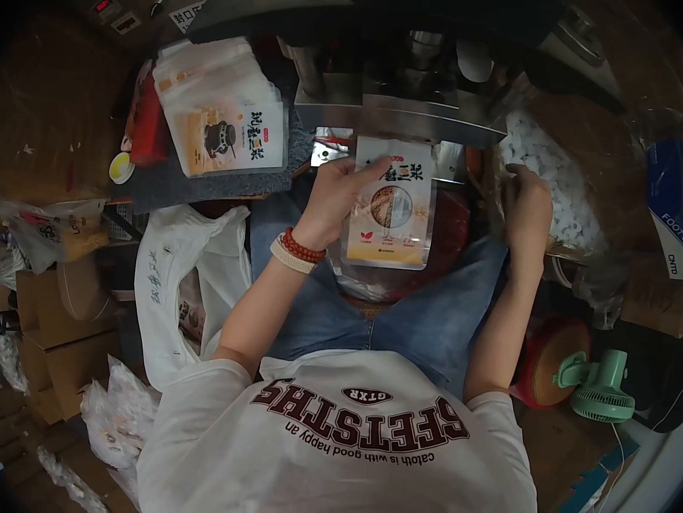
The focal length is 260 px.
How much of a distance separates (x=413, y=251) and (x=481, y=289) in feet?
0.80

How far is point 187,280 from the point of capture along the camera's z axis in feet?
1.81

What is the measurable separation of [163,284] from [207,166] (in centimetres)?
24.1

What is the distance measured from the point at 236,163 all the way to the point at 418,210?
0.26m

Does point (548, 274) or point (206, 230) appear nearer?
point (206, 230)

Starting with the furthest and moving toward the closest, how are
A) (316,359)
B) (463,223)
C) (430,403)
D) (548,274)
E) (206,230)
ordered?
(548,274) → (463,223) → (206,230) → (316,359) → (430,403)

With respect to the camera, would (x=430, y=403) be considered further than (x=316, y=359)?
No

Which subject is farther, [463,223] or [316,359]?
[463,223]

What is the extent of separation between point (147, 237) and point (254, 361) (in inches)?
12.75

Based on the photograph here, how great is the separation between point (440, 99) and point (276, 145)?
9.22 inches

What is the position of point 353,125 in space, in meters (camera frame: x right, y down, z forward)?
(0.014, -0.160, 0.293)

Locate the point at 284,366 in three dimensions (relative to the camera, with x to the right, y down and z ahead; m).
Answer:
(-0.100, 0.193, 0.425)

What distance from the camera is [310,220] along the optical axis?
0.919ft

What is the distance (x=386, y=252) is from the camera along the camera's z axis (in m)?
0.32

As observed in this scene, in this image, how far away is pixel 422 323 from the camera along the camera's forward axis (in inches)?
18.51

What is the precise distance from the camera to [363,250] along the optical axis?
0.32 metres

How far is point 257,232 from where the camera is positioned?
451mm

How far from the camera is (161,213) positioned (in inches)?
16.33

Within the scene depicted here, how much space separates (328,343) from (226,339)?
0.19 meters

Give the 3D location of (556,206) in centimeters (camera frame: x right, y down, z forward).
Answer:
(30.7, -7.6, 27.9)

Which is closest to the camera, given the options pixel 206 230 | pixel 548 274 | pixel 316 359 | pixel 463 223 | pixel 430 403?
pixel 430 403

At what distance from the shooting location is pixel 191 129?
1.034 ft

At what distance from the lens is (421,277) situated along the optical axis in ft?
1.74
